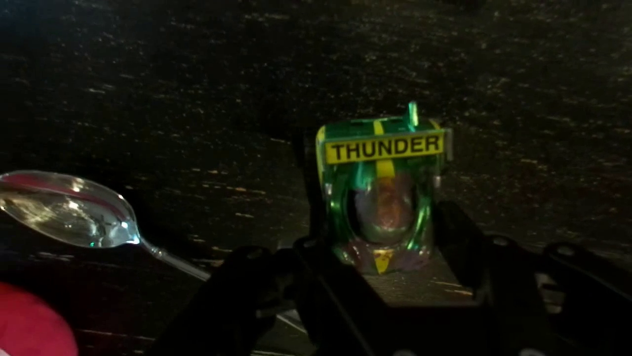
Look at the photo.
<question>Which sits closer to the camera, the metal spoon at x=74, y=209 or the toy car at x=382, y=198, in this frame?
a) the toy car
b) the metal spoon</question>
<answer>a</answer>
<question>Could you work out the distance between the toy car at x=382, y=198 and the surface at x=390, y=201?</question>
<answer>0.4 cm</answer>
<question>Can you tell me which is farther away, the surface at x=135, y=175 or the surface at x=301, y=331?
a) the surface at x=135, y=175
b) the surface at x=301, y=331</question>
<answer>b</answer>
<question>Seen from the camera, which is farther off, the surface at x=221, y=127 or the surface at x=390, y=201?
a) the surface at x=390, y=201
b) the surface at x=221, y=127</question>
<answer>b</answer>
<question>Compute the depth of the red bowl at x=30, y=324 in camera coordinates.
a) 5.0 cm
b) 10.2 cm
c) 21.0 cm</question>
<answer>c</answer>
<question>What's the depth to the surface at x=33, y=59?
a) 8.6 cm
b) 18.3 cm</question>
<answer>b</answer>
